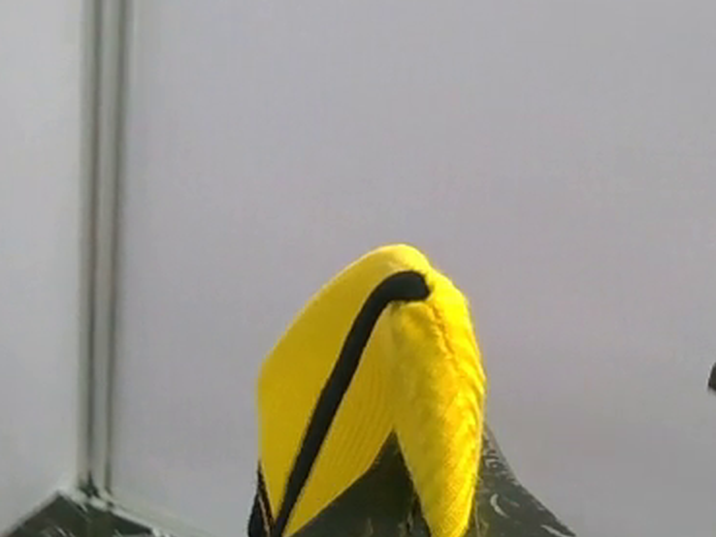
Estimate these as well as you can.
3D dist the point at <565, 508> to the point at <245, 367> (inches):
14.8
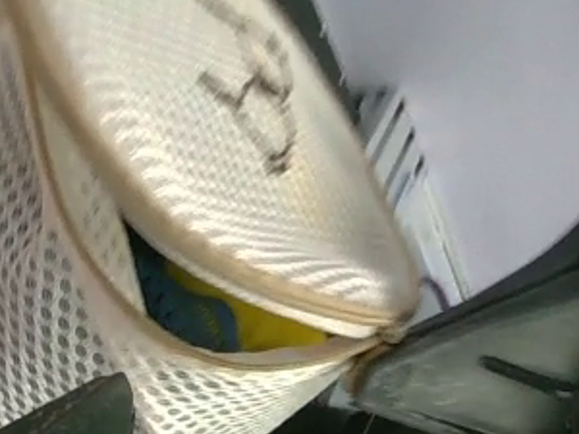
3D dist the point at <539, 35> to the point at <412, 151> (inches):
6.0
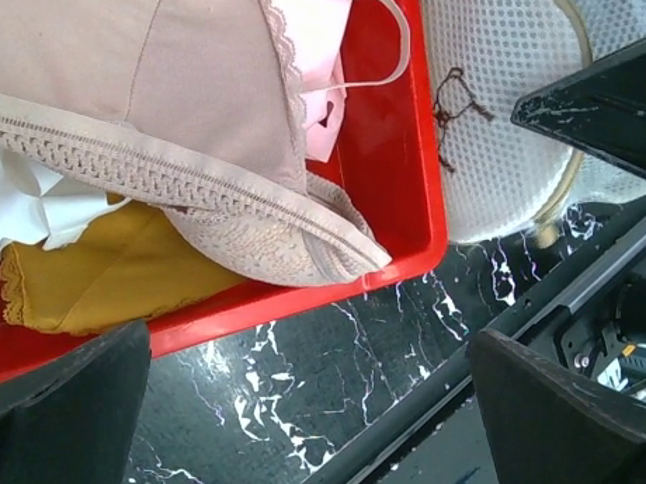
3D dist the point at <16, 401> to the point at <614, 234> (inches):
22.3
